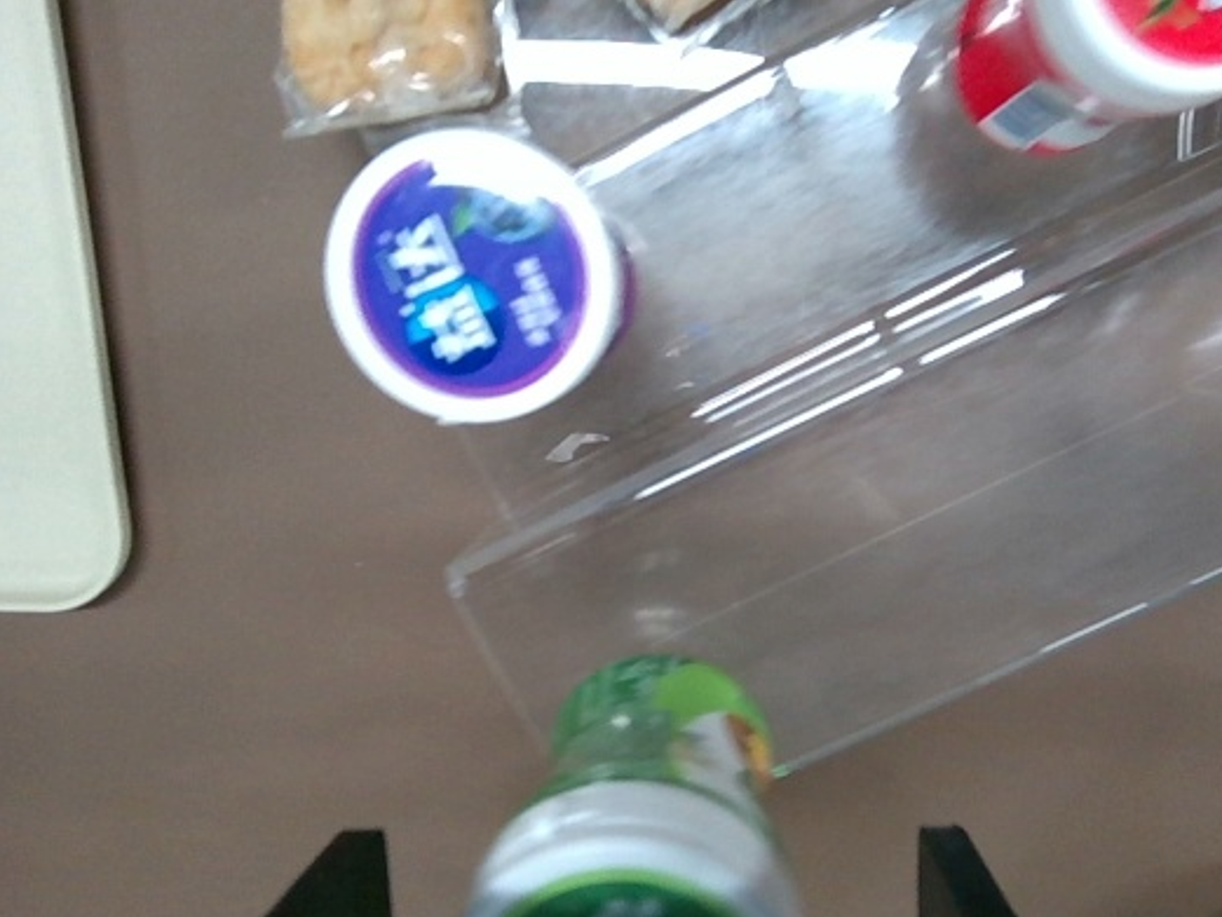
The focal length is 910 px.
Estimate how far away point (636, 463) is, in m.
0.348
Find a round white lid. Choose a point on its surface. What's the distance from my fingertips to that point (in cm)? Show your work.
Where the fingertips would meet: pixel (662, 837), depth ≈ 15.5 cm
Round white lid: pixel (470, 261), depth ≈ 16.9 cm
Ahead = object depth - fingertip depth = 16.9 - 15.5 = 1.4 cm
Right of the fingertips ≈ -3.7 cm
Down from the fingertips ≈ -10.3 cm
Total distance = √(ahead² + right² + down²) = √(1.4² + (-3.7)² + (-10.3)²) = 11.0 cm
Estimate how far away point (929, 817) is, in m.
0.380
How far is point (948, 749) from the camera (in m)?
0.373
